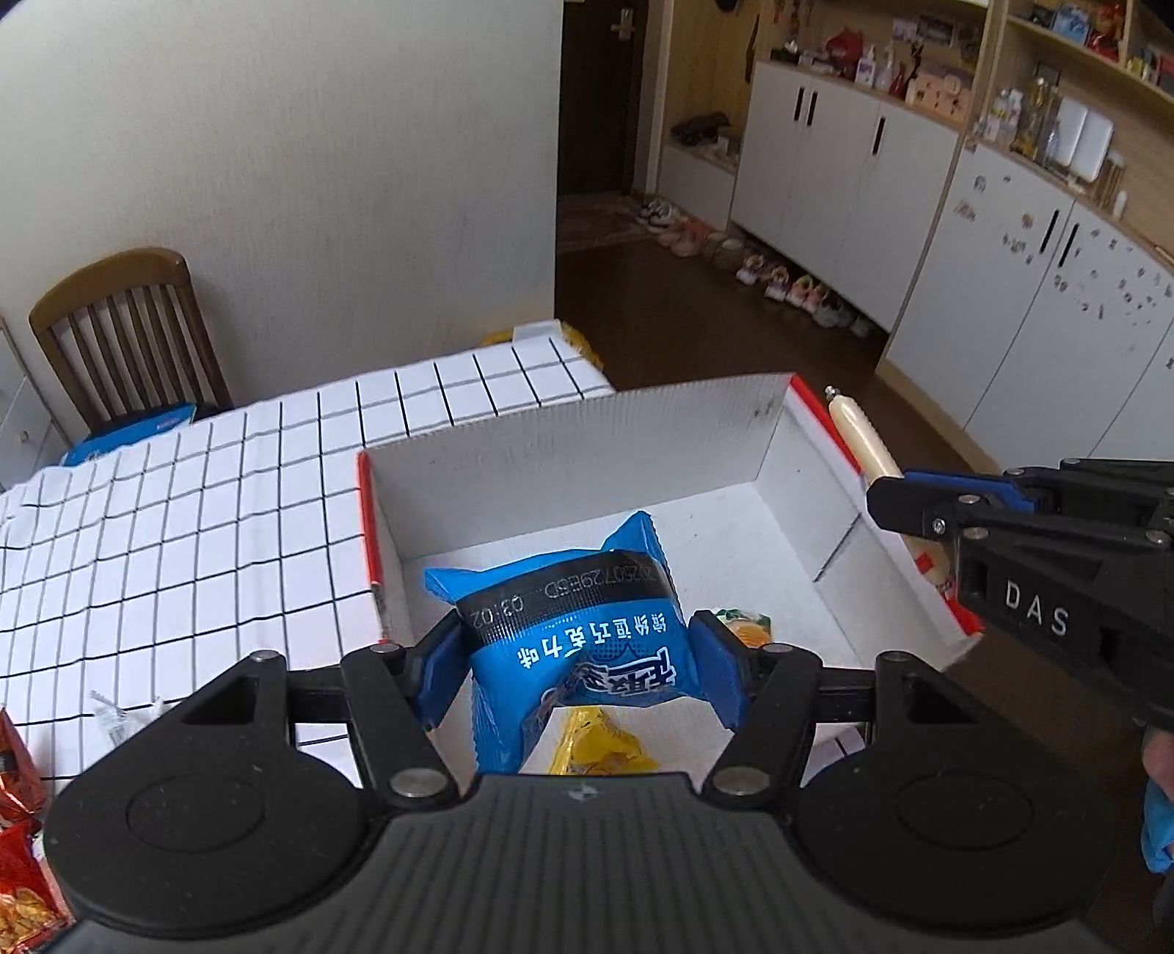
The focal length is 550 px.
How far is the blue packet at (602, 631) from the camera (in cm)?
12.2
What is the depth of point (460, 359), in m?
0.459
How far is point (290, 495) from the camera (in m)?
0.356
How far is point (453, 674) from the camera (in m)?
0.111
